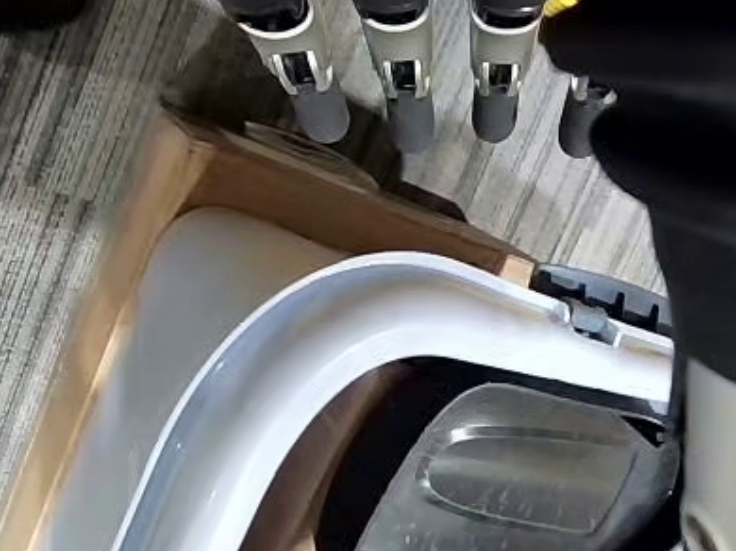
1. For the log: distance between the point at (23, 361) and the point at (461, 274)?
A) 1.213 m B) 0.560 m
B
2. For the log: distance between the point at (229, 529) and the point at (372, 453)?
A) 0.094 m B) 0.155 m
A
3. For the log: distance between the point at (718, 453) and the point at (731, 384)?
A) 0.046 m B) 0.013 m C) 0.086 m D) 0.025 m
B
4. Could you estimate how far the point at (229, 529) is from the camera?
A) 0.535 m B) 0.155 m C) 0.288 m
B
